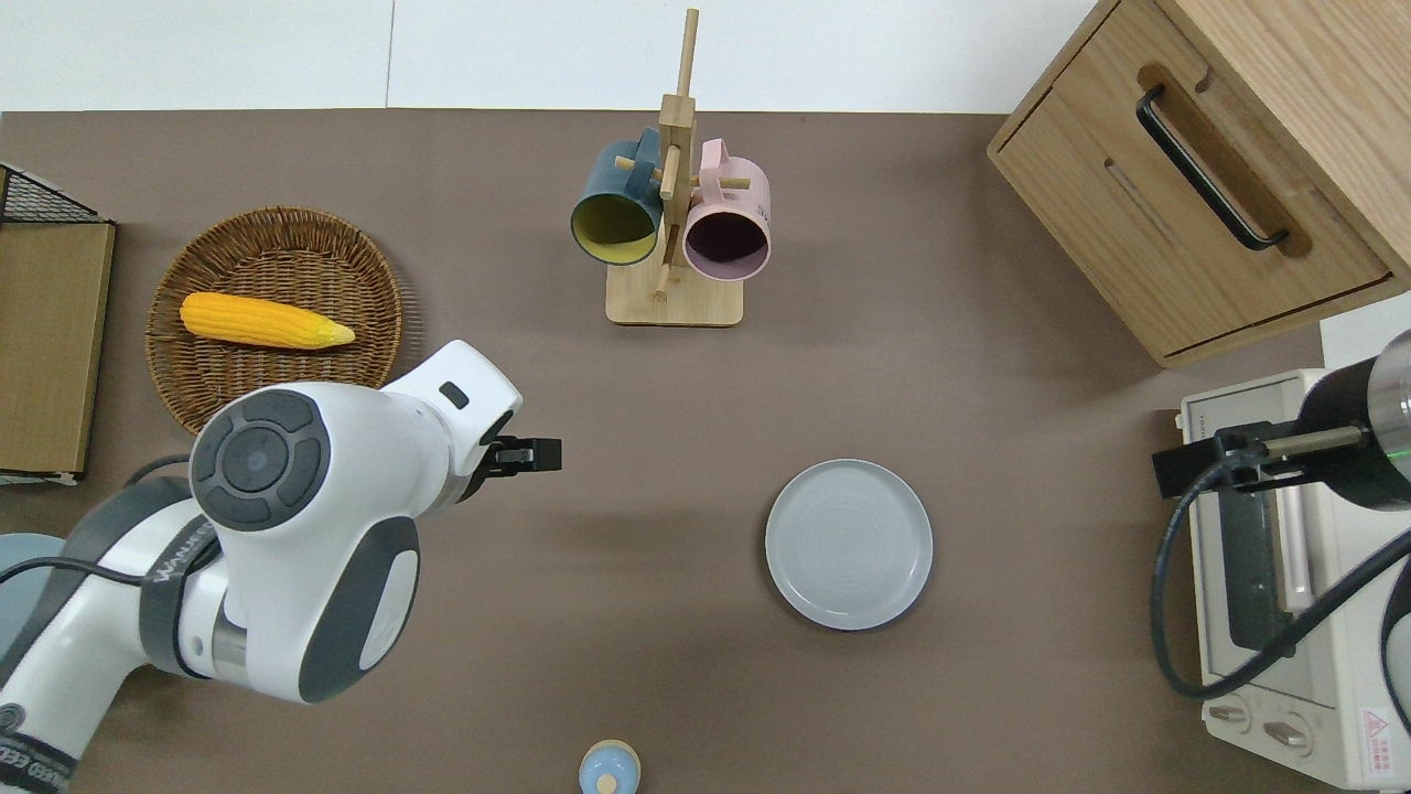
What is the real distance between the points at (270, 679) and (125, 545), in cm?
10.7
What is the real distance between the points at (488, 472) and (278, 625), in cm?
21.5
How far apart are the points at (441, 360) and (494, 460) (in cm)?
10.7
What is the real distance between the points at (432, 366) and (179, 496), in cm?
16.1
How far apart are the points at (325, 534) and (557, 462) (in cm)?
26.8
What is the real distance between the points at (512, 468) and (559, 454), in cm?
4.1
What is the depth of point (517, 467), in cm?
64.2
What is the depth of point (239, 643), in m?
0.390
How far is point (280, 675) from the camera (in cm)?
39.3
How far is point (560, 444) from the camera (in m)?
0.655
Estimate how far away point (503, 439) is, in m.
0.635
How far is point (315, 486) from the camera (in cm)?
36.6
